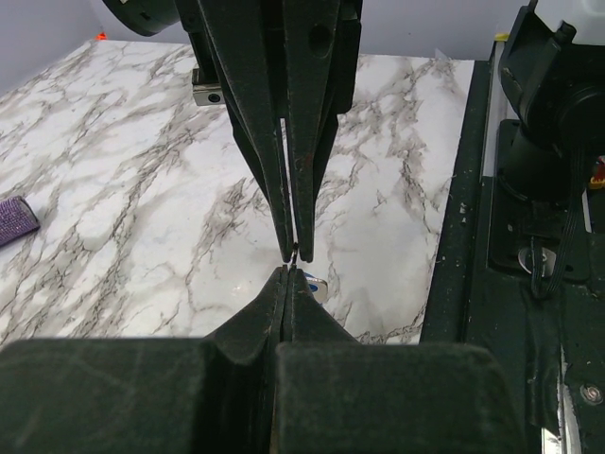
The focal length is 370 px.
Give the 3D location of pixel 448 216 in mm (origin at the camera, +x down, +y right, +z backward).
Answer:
(-14, 131, -338)

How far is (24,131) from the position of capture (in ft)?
1.704

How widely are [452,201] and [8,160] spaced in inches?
21.42

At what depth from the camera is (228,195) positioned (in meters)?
0.384

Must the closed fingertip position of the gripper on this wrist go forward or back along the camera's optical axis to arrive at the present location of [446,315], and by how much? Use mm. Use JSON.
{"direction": "forward", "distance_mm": 127}

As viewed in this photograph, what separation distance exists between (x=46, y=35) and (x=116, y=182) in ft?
1.492

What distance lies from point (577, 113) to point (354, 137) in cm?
22.6

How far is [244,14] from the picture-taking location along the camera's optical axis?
11.7 cm

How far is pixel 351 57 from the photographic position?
0.160 metres

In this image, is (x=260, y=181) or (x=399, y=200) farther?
(x=399, y=200)

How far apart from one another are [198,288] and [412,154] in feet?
0.834

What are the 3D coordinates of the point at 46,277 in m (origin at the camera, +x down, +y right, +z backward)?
(0.043, -0.241, -0.341)

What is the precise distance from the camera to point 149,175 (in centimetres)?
42.2

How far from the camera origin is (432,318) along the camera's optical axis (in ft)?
0.904

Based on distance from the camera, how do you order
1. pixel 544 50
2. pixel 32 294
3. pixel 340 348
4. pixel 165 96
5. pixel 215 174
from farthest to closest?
pixel 165 96 → pixel 215 174 → pixel 32 294 → pixel 544 50 → pixel 340 348

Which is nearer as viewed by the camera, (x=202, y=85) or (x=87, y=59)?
(x=202, y=85)

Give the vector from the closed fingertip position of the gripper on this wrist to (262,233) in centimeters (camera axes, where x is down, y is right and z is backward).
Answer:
(-1.7, -3.3, -19.7)

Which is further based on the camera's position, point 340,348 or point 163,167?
point 163,167

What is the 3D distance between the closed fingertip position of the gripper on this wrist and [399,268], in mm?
177

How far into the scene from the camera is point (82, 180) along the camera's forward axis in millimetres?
431

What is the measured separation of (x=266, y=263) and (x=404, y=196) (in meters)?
0.147

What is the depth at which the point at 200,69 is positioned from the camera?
0.174m

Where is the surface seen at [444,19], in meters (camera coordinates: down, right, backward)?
(-0.305, 0.201, -0.527)

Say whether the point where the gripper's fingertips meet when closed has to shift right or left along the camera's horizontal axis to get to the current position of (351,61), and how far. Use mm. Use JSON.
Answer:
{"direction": "right", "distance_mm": 27}

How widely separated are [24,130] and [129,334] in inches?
16.38

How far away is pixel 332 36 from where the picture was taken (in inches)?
4.80

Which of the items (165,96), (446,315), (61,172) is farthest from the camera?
(165,96)
